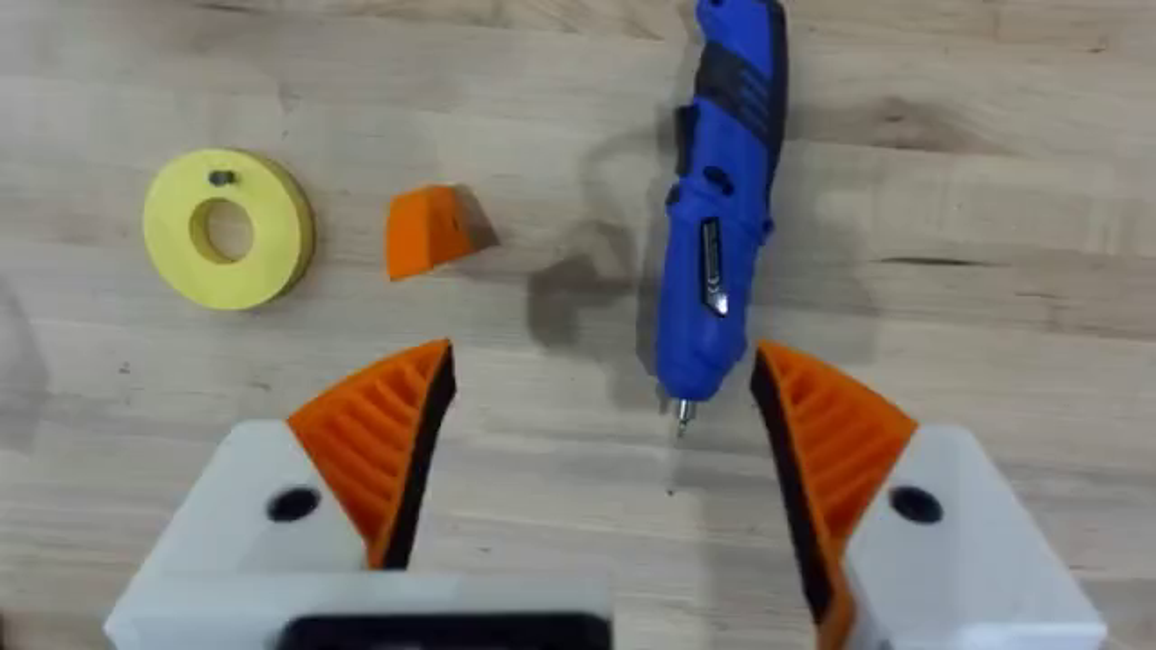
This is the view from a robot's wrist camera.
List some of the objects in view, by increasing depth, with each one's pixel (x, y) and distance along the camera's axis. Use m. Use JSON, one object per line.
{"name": "orange plastic block", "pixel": [425, 226], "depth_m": 0.303}
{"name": "blue electric screwdriver", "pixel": [730, 136], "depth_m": 0.323}
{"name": "yellow tape roll", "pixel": [177, 203], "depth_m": 0.364}

